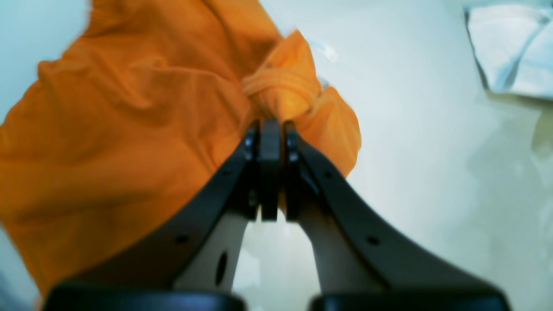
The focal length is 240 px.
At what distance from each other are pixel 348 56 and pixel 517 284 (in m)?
0.33

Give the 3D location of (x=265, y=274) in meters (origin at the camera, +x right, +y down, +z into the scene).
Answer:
(-0.012, 0.127, 0.254)

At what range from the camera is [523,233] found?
10.66 inches

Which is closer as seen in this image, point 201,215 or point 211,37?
point 201,215

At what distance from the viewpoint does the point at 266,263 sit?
0.25m

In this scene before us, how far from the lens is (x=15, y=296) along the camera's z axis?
245mm

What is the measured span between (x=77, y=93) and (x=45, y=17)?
113mm

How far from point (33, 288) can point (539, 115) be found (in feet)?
1.95

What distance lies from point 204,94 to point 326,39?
0.14 meters

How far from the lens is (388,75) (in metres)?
0.26

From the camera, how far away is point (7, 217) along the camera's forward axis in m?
0.21

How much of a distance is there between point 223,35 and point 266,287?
10.43 inches

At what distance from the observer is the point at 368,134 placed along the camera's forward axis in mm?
260

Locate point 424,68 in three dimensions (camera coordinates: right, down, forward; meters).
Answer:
(0.166, -0.098, 0.265)

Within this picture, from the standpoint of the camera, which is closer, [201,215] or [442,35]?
[201,215]

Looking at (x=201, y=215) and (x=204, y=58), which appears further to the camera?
(x=204, y=58)

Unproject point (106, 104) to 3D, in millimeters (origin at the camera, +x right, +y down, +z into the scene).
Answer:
(-165, -49, 227)

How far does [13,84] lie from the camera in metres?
0.25

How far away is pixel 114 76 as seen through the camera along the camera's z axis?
0.23 m

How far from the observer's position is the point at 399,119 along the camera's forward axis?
0.26 m

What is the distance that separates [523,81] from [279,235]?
0.32 metres
